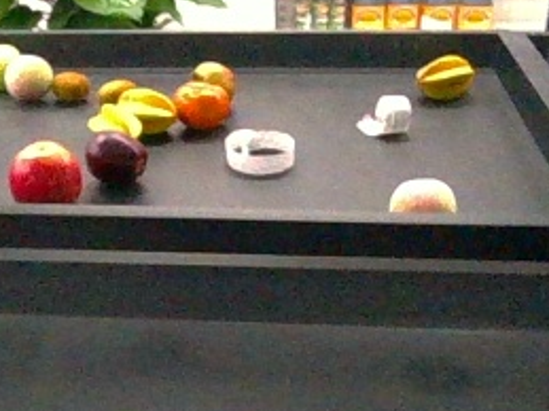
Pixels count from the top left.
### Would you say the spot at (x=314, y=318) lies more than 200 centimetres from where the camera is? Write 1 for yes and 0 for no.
0

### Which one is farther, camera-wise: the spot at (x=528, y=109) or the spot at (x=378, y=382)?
the spot at (x=528, y=109)

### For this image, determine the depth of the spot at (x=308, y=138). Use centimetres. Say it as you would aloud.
one hundred twenty-nine centimetres

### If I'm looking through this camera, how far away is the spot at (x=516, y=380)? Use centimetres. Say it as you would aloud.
seventy-nine centimetres

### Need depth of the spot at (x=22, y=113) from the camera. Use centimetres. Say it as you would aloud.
one hundred thirty-eight centimetres

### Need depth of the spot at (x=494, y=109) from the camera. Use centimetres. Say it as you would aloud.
one hundred thirty-eight centimetres

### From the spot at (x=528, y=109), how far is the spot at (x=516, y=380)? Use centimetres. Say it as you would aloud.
sixty-three centimetres

